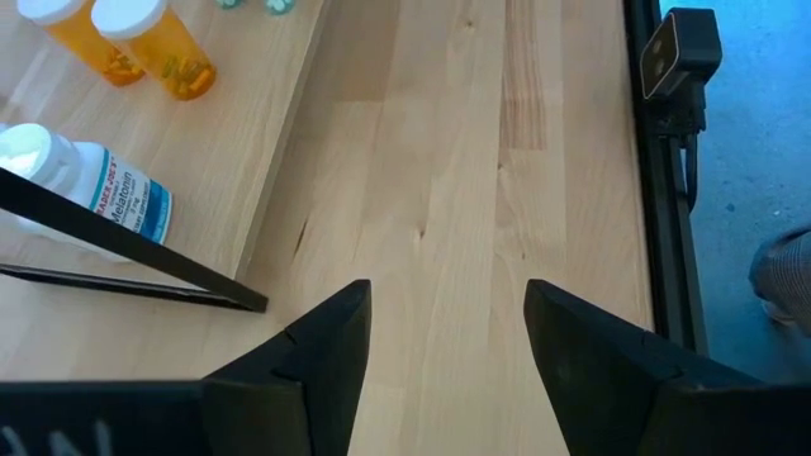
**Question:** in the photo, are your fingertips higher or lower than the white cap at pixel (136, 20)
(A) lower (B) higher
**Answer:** (A)

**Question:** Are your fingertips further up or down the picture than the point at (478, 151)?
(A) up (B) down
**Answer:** (B)

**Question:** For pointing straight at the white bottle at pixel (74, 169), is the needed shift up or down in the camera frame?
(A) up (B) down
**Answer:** (A)

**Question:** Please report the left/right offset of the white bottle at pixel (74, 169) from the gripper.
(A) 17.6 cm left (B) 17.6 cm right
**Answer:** (A)

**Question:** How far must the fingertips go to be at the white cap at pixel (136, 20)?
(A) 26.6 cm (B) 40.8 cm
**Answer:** (A)

